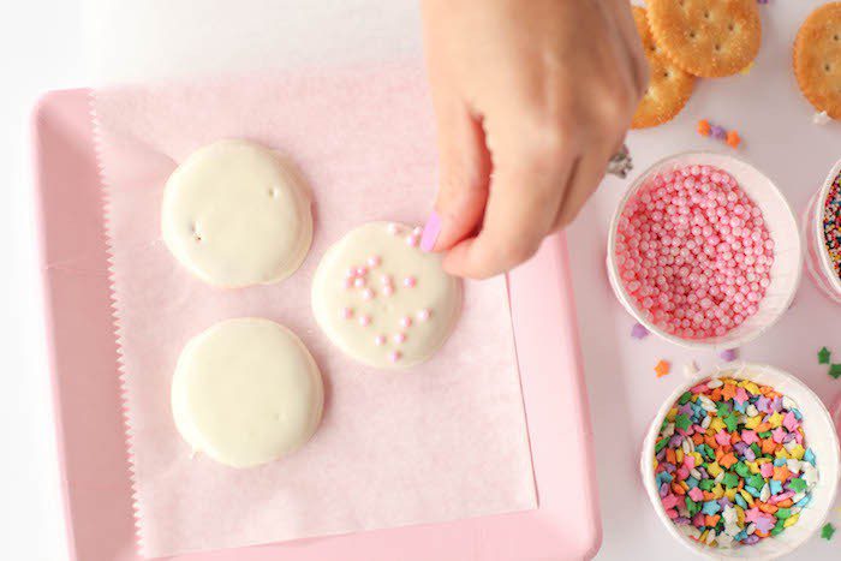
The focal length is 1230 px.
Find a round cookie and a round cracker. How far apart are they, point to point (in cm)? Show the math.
Round cookie: pixel (236, 215), depth ~ 38.8 cm
Round cracker: pixel (660, 82), depth ~ 41.5 cm
Offset in the image plane ~ 14.7 cm
Depth offset = 41.5 - 38.8 = 2.7 cm
Total distance = sqrt(offset in the image plane**2 + depth offset**2) = sqrt(14.7**2 + 2.7**2) = 14.9 cm
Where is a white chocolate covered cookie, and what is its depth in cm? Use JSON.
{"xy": [385, 297], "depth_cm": 39.1}
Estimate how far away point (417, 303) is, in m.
0.388
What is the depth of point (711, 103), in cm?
42.6
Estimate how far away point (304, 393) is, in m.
0.380
